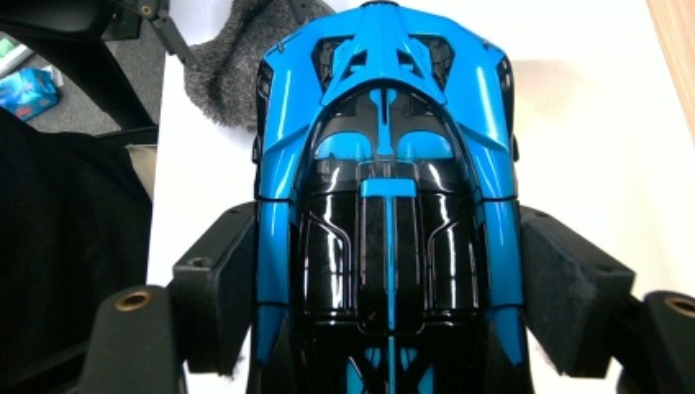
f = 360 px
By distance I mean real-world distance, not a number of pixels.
distance from the point at column 236, row 79 to the point at column 499, row 119: 10.7 inches
distance from the point at column 81, row 289 to the point at column 145, row 41: 44.2 inches
distance from the point at column 420, row 306 to the point at column 676, row 127: 15.8 inches
the point at column 145, row 41 or the point at column 499, row 119 in front: the point at column 499, row 119
the point at column 676, row 127 depth (from camera): 12.9 inches
deeper of the point at column 420, row 306 and the point at column 443, row 59: the point at column 443, row 59
depth separation the point at column 236, row 79 to the point at column 81, row 289: 3.1 inches
